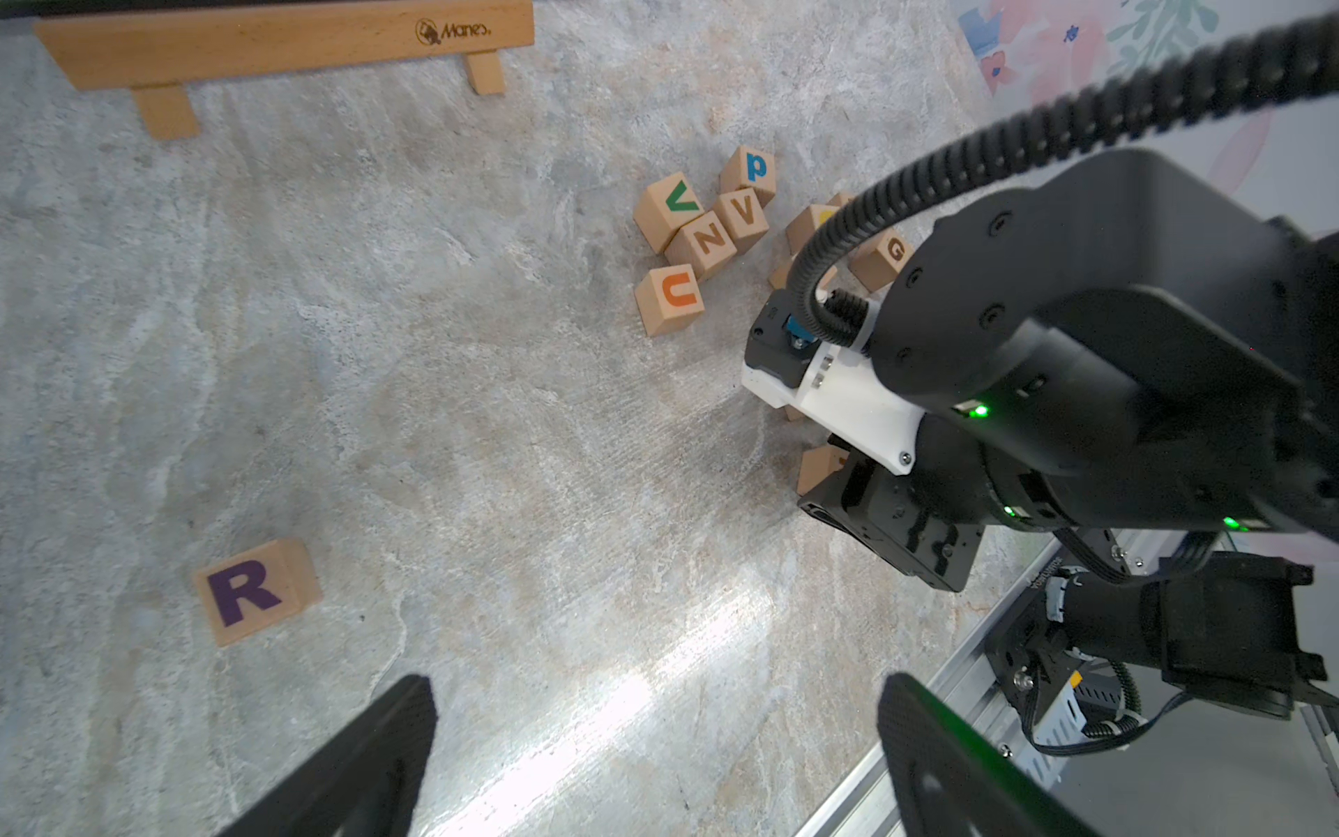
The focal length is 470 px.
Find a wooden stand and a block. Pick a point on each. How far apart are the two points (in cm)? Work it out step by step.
Wooden stand: pixel (141, 50), depth: about 18.2 cm
Block: pixel (258, 588), depth: about 18.6 cm
Difference in the image plane: about 20.2 cm
Depth difference = 18.6 - 18.2 = 0.4 cm
Total distance = sqrt(difference in the image plane^2 + depth difference^2) = sqrt(20.2^2 + 0.4^2) = 20.2 cm
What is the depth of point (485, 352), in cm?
26.3
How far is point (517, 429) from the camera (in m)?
0.263
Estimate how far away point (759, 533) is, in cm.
31.0
